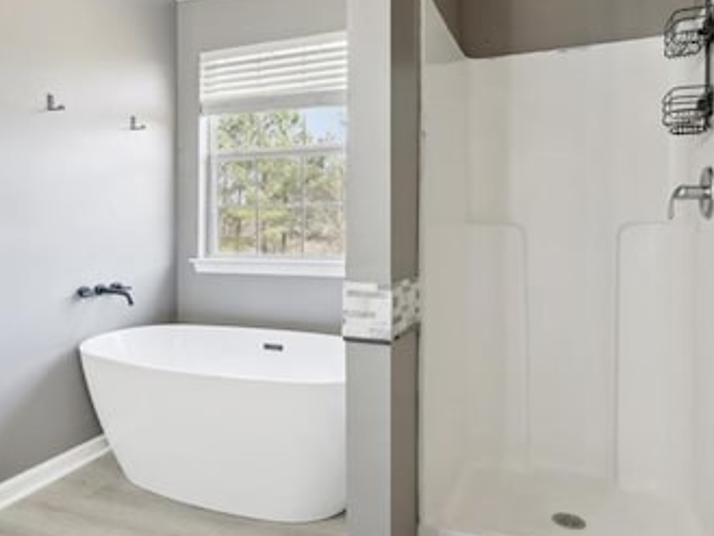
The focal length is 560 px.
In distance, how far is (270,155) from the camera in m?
3.08

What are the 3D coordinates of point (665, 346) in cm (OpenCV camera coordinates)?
(119, 29, 233)

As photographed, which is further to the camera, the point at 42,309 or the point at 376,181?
the point at 42,309

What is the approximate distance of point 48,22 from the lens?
2273mm

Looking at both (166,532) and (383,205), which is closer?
(383,205)

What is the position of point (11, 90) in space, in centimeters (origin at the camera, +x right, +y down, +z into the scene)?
(-142, -73, 211)

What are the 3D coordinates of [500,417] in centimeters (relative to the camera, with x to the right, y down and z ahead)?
(60, 64, 254)

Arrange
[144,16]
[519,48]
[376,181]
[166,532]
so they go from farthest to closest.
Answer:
[144,16], [519,48], [166,532], [376,181]

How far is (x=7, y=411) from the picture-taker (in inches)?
86.0

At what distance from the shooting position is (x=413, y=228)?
176cm

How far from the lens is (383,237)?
5.01 feet

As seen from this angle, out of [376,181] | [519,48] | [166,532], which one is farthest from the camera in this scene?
[519,48]

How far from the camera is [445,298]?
205cm

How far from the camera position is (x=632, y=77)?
228 centimetres

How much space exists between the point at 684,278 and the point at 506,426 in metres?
0.93

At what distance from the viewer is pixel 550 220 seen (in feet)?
8.03

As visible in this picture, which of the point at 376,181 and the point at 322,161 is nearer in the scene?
the point at 376,181

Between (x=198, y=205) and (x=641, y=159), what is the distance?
7.37ft

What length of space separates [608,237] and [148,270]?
2279mm

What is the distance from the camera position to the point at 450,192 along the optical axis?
6.93 feet

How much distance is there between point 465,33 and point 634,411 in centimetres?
173

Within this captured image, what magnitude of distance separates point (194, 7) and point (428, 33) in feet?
6.22

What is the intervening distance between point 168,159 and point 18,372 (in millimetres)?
1419
